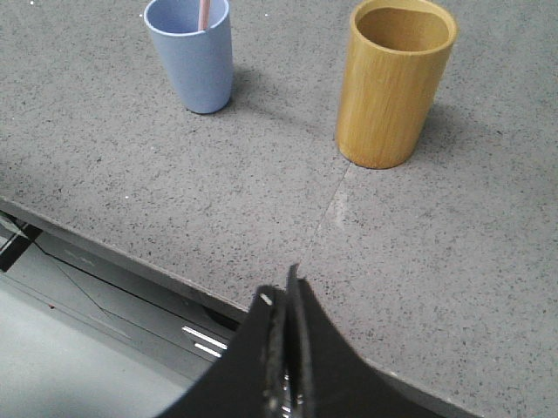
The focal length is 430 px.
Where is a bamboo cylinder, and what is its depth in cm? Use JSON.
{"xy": [402, 39], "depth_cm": 38.0}
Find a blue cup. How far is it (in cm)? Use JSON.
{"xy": [196, 57], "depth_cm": 39.7}
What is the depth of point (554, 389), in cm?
30.1
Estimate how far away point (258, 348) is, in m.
0.081
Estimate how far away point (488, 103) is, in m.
0.470
